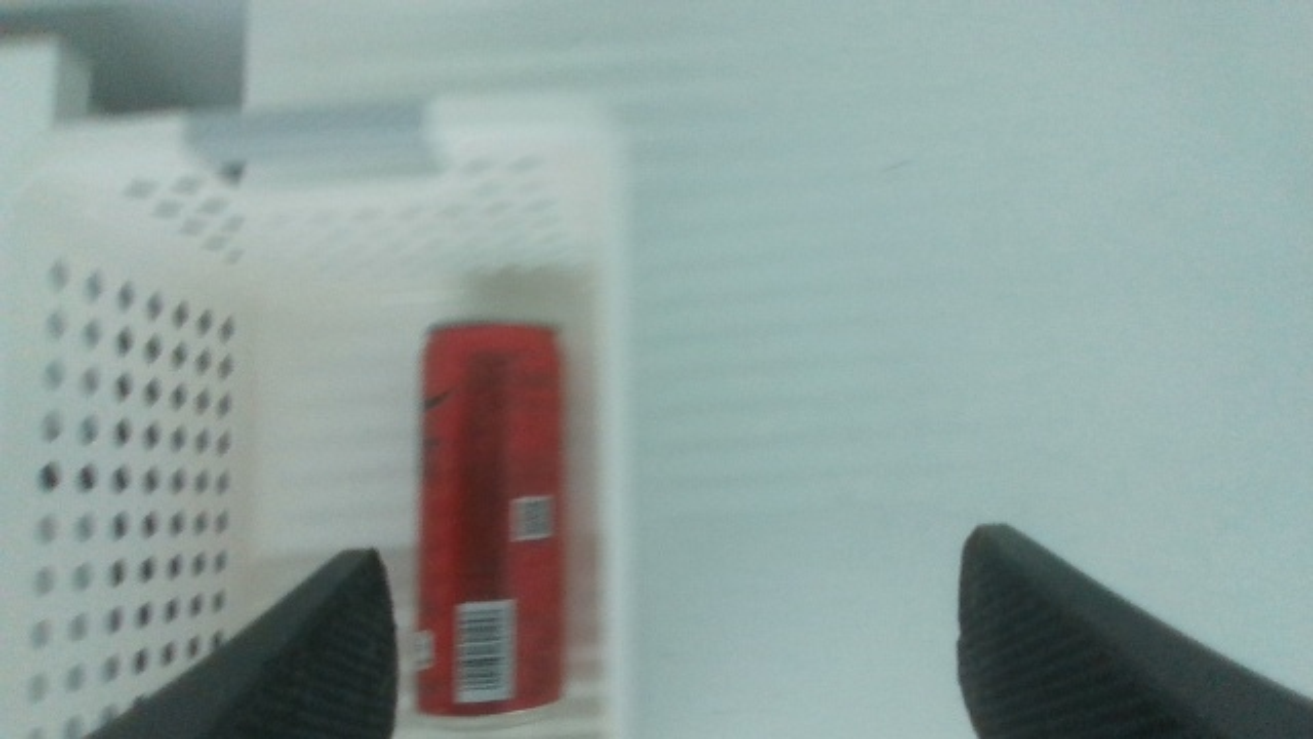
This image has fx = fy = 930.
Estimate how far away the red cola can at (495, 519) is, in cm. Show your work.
Actual span ≈ 4.8 cm
Endpoints: (421, 518), (561, 520)
Span in the image = √((561 − 421)² + (520 − 518)²) = 140 px
Depth = focal length × actual span ÷ span in the image = 930 × 4.8 ÷ 140 = 31.9 cm
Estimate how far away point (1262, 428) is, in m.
0.391
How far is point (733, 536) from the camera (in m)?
0.397
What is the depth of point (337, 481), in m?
0.374
